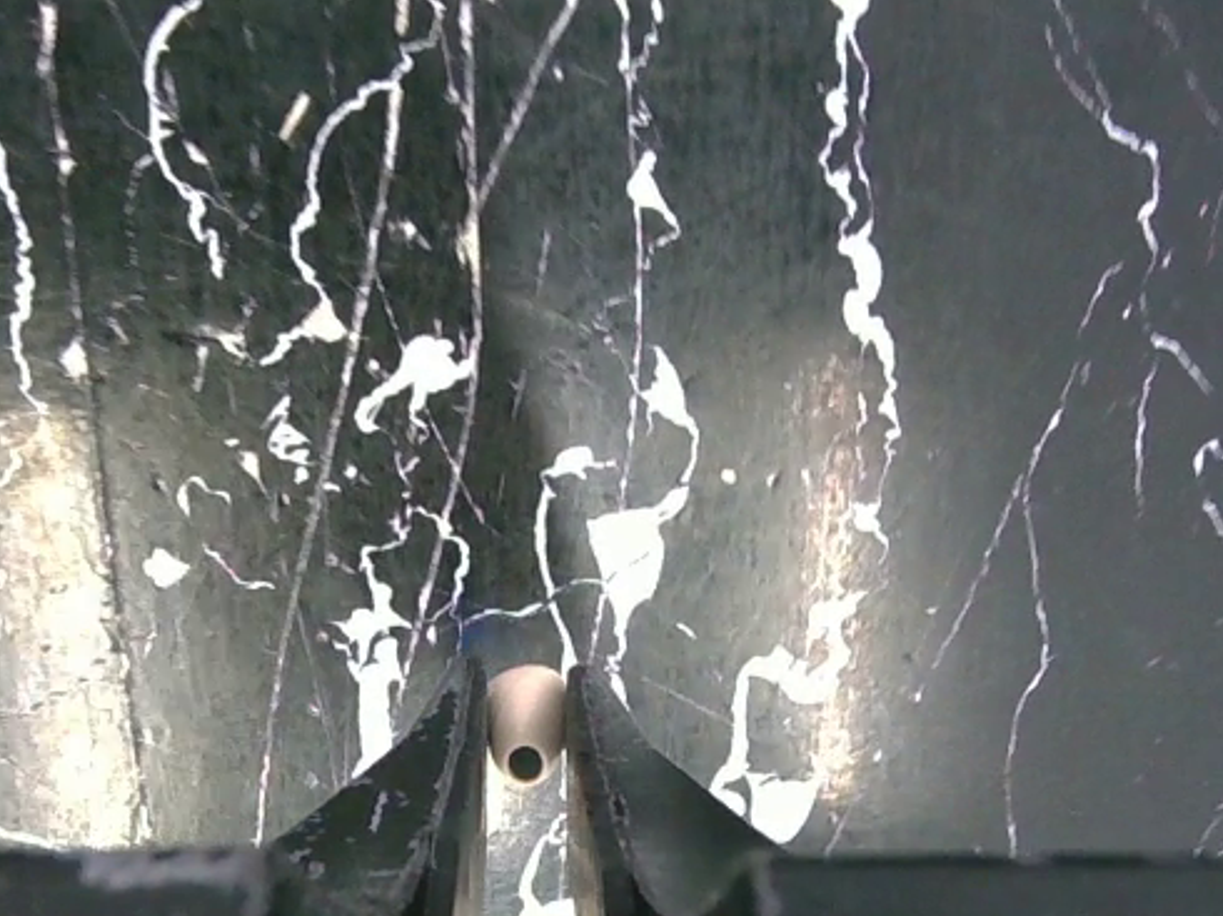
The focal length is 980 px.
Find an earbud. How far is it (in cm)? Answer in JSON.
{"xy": [525, 692], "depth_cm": 15.6}
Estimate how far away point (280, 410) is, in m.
0.162
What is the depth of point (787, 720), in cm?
19.0
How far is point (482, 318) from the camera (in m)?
0.163
